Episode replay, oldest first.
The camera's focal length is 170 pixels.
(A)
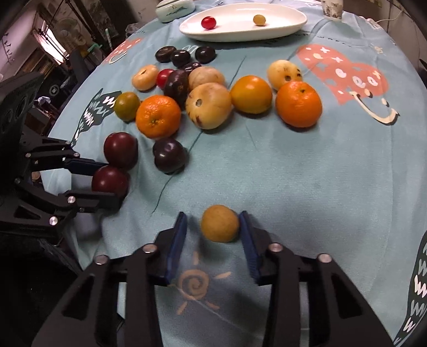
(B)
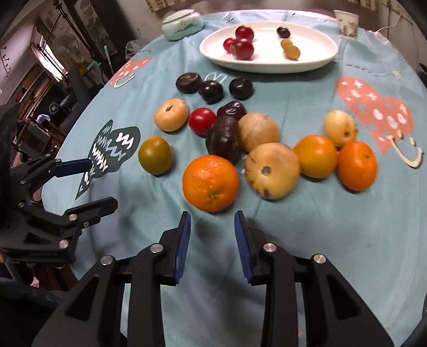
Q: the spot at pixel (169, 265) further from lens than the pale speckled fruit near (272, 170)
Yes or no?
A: No.
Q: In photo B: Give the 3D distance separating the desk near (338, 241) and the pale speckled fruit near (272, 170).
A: Somewhere around 8.8 centimetres.
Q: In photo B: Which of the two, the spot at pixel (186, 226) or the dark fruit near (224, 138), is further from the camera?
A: The dark fruit near (224, 138) sits farther back.
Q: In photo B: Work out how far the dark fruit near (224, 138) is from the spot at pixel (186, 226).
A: approx 7.6 centimetres
